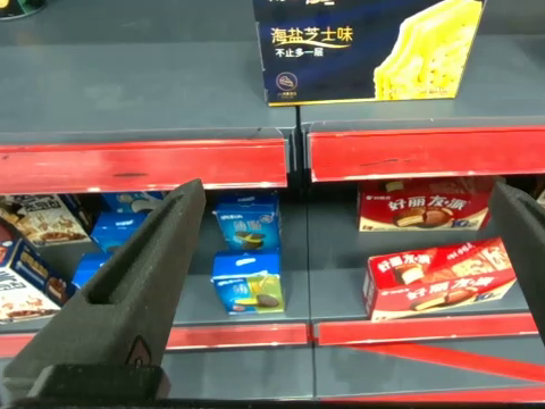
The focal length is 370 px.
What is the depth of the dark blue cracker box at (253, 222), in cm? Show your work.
Physical size ≈ 9.0 cm
Edges: (219, 222), (279, 222)
Size in pixels = 279 - 219 = 60 px
Depth = focal length * physical size / size in pixels = 370 * 9.0 / 60 = 55.5 cm
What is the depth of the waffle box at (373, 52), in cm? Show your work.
Physical size ≈ 14.1 cm
Edges: (260, 52), (469, 52)
Size in pixels = 469 - 260 = 209 px
Depth = focal length * physical size / size in pixels = 370 * 14.1 / 209 = 25.0 cm
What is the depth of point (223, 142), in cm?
25.8
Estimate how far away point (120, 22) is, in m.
0.37
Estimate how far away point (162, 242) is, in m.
0.09
